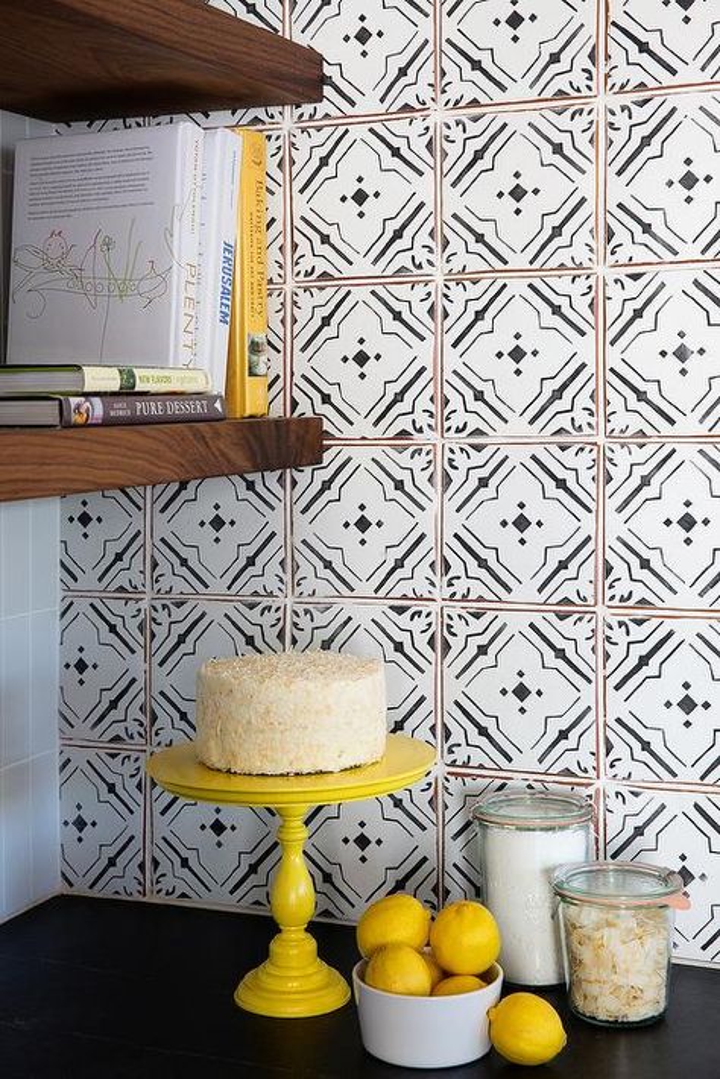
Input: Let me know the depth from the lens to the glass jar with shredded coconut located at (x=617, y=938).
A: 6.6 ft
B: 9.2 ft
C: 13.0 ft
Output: A: 6.6 ft
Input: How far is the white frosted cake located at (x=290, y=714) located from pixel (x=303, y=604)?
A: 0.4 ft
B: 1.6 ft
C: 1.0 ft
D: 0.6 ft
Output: C: 1.0 ft
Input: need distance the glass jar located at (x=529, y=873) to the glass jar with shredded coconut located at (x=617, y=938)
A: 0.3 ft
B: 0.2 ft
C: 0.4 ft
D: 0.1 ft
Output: C: 0.4 ft
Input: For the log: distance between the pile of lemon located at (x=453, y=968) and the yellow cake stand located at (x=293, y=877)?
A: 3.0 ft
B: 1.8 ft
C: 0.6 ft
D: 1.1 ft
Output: C: 0.6 ft
